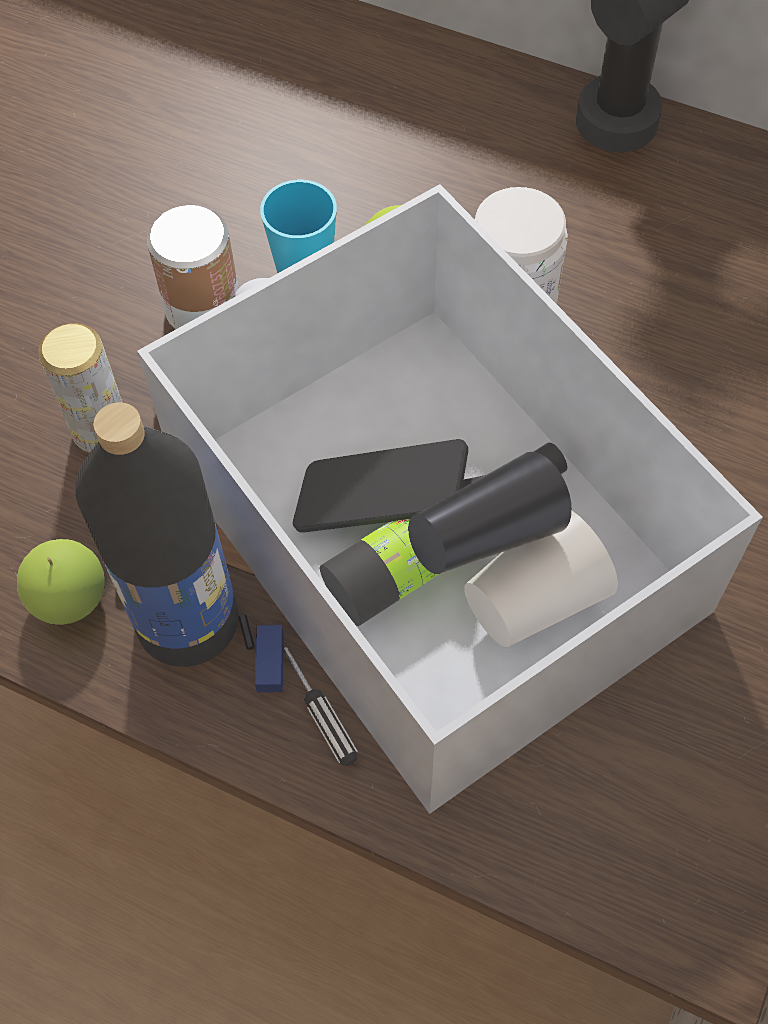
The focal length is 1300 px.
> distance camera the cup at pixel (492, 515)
0.981 m.
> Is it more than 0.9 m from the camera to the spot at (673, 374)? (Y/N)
Y.
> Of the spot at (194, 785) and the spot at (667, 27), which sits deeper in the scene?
The spot at (194, 785).
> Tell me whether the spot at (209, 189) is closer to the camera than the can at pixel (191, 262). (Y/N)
N.
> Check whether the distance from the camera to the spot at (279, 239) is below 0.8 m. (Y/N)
N.
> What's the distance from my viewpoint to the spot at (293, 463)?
1.177 m.
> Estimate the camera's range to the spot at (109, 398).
1.128 m.
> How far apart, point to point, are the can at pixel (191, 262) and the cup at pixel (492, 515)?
0.380 m.
